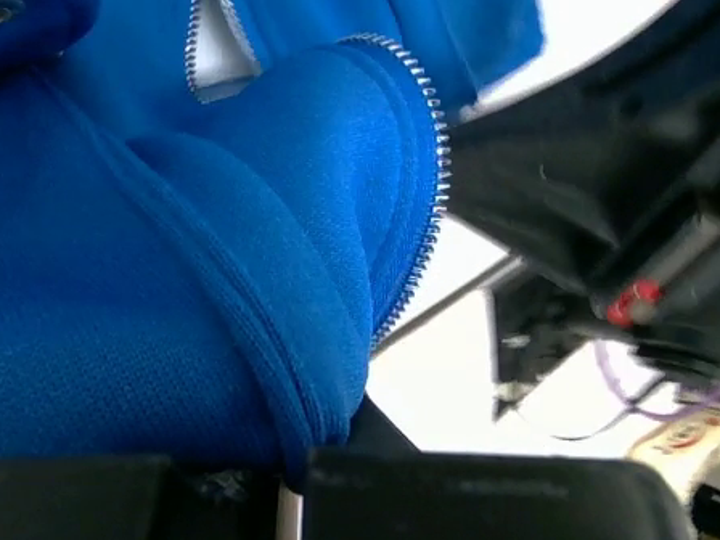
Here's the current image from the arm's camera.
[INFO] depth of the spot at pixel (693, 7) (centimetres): 18.1
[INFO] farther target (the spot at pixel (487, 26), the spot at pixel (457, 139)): spot at pixel (487, 26)
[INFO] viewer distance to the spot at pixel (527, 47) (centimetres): 36.0
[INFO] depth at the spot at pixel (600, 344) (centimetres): 56.5
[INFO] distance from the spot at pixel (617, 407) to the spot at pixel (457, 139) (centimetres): 49.9
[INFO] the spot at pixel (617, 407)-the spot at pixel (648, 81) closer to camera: spot at pixel (648, 81)
